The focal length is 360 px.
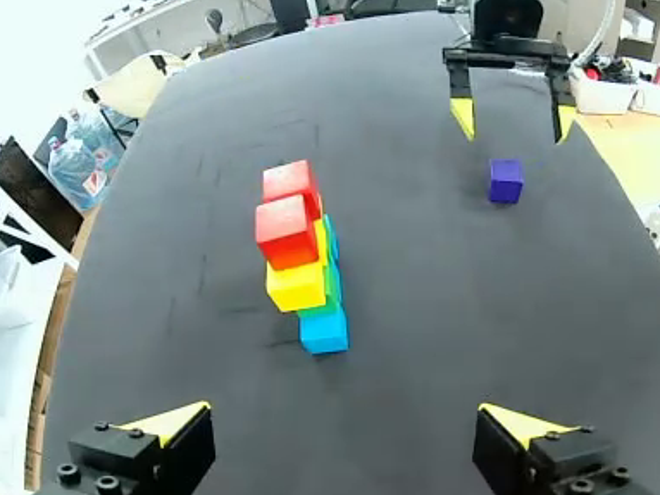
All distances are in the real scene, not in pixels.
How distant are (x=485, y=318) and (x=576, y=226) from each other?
142mm

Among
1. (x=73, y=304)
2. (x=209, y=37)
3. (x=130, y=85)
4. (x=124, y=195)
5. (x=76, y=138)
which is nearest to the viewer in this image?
(x=73, y=304)

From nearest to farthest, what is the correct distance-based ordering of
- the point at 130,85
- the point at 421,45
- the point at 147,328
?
the point at 147,328, the point at 421,45, the point at 130,85

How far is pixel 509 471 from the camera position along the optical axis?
6.9 centimetres

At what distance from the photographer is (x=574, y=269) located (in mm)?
270

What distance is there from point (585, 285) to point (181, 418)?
31.6 cm

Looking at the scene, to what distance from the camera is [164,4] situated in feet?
6.27

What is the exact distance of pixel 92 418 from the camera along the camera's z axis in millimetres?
281

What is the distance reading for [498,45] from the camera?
30.1 centimetres

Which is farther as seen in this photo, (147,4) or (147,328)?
(147,4)

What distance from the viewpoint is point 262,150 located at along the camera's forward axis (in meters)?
0.45

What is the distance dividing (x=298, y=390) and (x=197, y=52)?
6.528 feet

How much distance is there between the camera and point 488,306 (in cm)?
27.2

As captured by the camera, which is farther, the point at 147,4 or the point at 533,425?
the point at 147,4

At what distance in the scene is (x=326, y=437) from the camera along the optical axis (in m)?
0.24

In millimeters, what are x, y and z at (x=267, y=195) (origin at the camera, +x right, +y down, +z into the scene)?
(-41, -34, 236)

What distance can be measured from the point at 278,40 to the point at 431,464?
78.5 cm

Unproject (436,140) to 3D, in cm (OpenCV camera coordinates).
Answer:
(12.2, -12.5, 39.6)

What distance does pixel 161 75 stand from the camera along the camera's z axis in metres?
1.37

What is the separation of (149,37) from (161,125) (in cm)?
306.9

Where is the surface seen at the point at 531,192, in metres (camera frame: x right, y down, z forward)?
(0.204, -0.060, 0.327)

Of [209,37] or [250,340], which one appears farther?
[209,37]

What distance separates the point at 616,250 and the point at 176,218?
48.3cm
